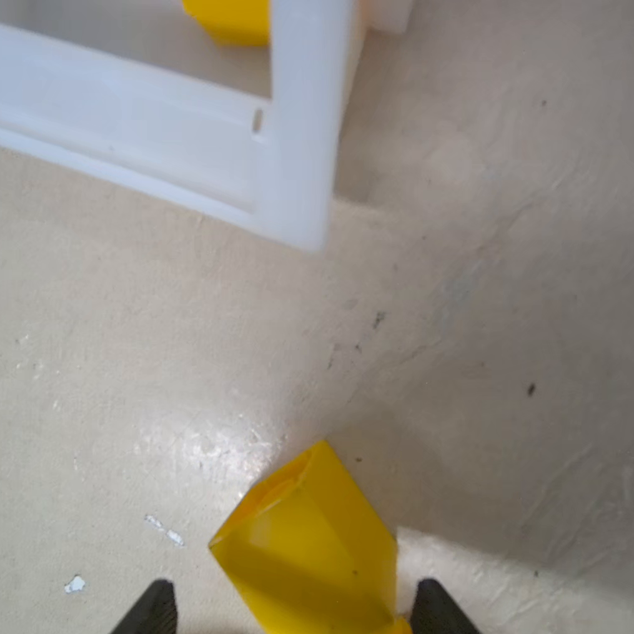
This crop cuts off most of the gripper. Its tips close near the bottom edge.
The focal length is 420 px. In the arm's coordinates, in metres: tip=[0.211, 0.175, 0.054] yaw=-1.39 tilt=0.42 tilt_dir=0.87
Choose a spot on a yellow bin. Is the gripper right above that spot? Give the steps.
Yellow bin: at (303, 548)
Spot straight below the gripper: (301, 582)
Error right in the picture: about 0.001 m
Error up in the picture: about 0.009 m
Picture right, in the arm's axes = (cos(yaw), sin(yaw)) = (cos(-1.39), sin(-1.39)) = (0.180, -0.984)
Picture up, in the arm's axes = (-sin(yaw), cos(yaw)) = (0.984, 0.180)
Move = error right * picture right + error up * picture up = 0.001 * (0.180, -0.984) + 0.009 * (0.984, 0.180) = (0.009, 0.001) m
New position = tip + move = (0.211, 0.175) + (0.009, 0.001) = (0.220, 0.176) m
Length of the move = sqrt(0.009^2 + 0.001^2) = 0.009 m
Lined up (within 0.02 m)? 0.009 < 0.02, so yes
